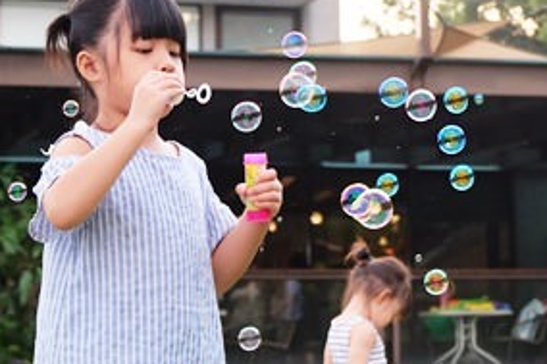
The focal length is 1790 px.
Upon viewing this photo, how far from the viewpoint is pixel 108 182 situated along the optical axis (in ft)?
11.1

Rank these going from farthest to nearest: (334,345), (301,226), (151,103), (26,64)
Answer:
(301,226)
(26,64)
(334,345)
(151,103)

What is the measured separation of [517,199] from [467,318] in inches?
299

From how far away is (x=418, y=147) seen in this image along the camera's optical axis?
24.4 meters

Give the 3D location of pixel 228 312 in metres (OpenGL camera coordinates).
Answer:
(-0.46, -1.33, -18.22)

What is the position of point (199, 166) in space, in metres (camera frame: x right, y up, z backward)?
(-0.16, 0.03, -3.86)

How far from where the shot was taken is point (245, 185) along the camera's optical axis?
11.9 feet

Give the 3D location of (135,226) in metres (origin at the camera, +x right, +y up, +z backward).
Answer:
(-0.28, -0.09, -3.59)

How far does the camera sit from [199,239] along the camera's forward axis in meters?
3.69

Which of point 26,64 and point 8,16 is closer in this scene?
point 26,64

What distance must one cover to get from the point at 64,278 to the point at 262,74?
44.1ft

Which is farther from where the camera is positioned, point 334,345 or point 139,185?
point 334,345

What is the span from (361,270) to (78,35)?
417 centimetres

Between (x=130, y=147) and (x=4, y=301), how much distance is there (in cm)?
1407

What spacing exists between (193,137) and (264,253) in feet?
9.33

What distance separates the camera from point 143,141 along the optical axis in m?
3.49

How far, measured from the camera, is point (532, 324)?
1876cm

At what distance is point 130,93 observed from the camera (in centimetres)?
359

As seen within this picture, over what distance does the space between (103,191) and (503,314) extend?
1558cm

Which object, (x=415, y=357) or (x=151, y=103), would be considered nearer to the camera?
(x=151, y=103)

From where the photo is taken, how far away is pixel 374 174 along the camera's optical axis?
82.7ft

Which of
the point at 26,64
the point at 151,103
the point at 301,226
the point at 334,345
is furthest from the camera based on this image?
the point at 301,226

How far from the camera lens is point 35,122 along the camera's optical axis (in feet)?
66.3
